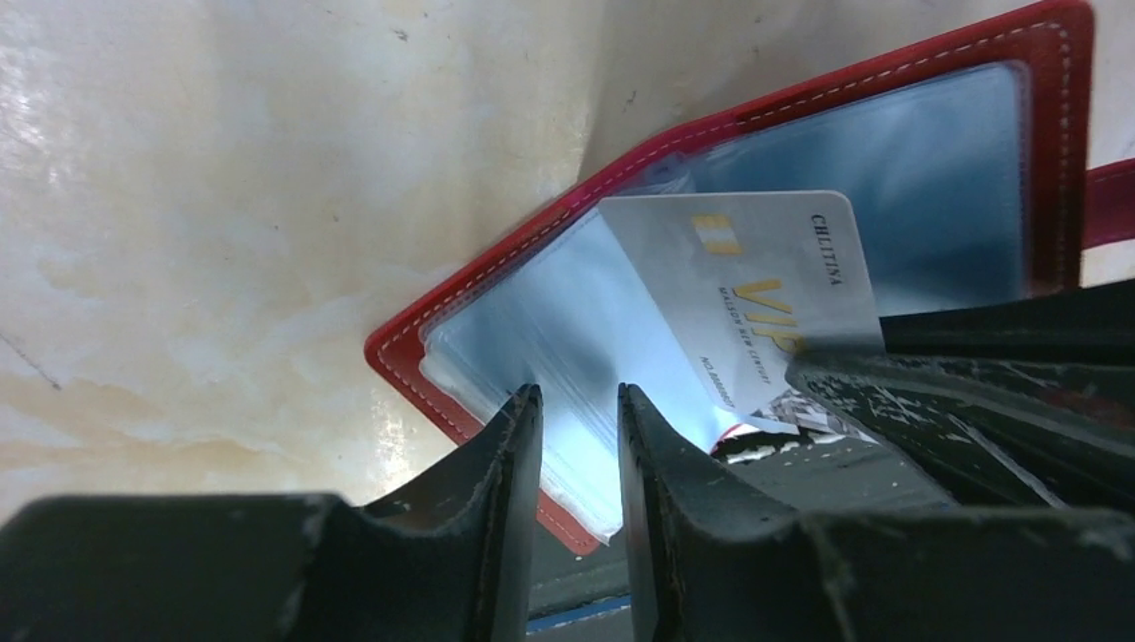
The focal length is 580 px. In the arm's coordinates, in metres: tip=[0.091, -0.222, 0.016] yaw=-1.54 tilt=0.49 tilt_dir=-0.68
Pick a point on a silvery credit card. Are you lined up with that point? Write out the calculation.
Silvery credit card: at (746, 260)
Spot straight below the gripper: (568, 381)
Gap right in the image ~ 0.030 m
Gap up in the image ~ 0.042 m
Image right, in the arm's axes = (cos(yaw), sin(yaw)) = (cos(-1.54), sin(-1.54)) = (0.031, -1.000)
Image up, in the arm's axes = (-sin(yaw), cos(yaw)) = (1.000, 0.031)
Move = gap right * image right + gap up * image up = 0.030 * (0.031, -1.000) + 0.042 * (1.000, 0.031) = (0.043, -0.029) m
Target = tip + move = (0.091, -0.222) + (0.043, -0.029) = (0.134, -0.251) m
Distance to move = sqrt(0.043**2 + (-0.029)**2) = 0.052 m
Lined up (within 0.02 m)? 0.052 >= 0.02, so no
